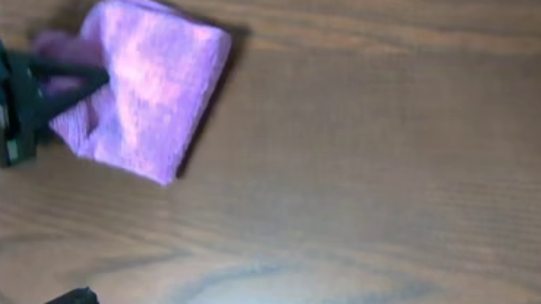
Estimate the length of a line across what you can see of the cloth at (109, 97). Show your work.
Physical size: about 14.7 cm
Edge pixels: (84, 156), (151, 2)
Size in the image = sqrt((151 - 84)^2 + (156 - 2)^2) = 168 px
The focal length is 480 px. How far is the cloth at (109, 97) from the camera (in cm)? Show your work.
Distance from the camera = focal length * physical size / size in the image = 480 * 14.7 / 168 = 42.0 cm
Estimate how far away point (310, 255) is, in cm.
36.3
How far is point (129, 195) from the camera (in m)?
0.41
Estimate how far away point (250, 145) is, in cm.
39.3
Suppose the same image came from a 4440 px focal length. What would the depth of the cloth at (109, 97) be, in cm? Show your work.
Distance from the camera = focal length * physical size / size in the image = 4440 * 14.7 / 168 = 388.5 cm
